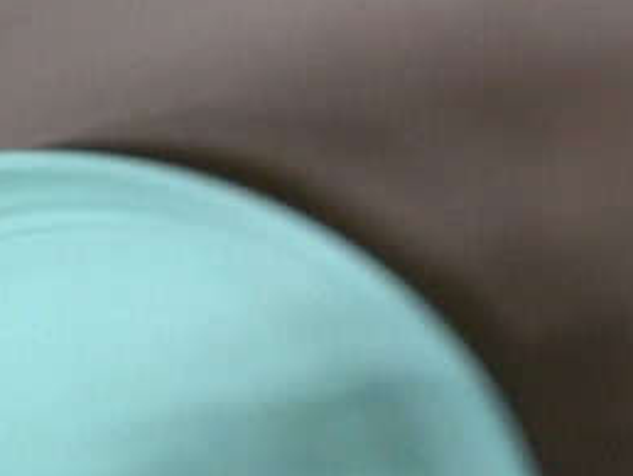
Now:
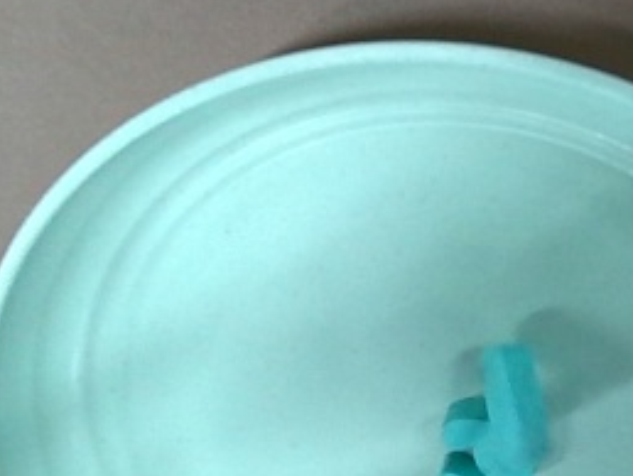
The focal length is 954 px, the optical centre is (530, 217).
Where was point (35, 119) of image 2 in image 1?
out of view
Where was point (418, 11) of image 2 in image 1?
[191, 141]
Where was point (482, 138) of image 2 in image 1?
[219, 264]
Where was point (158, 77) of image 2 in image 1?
out of view
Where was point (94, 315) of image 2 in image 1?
out of view
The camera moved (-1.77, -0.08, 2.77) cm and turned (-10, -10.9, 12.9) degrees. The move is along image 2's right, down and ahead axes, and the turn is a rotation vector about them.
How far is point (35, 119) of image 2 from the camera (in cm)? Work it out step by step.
Same point in image 1: out of view, so can't triangulate
Depth by eye ≈ 19.2 cm
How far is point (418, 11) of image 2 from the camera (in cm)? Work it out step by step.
Same point in image 1: (191, 141)
Lens distortion: small
With the camera's turn undone = (191, 141) rotated by (10, 10.9, -12.9) degrees = (352, 35)
Shift in x = 352 − 418 = -66 px
Pixels from centre = 352 − 530 = -178 px
Depth = (focal length × move right − pixels from centre × move ahead) / shift = (954 × (-1.77) − (-178) × 2.77) / (-66) = (-1688.58 − (-493.06)) / (-66) = -1195.52 / (-66) = 18.1 cm
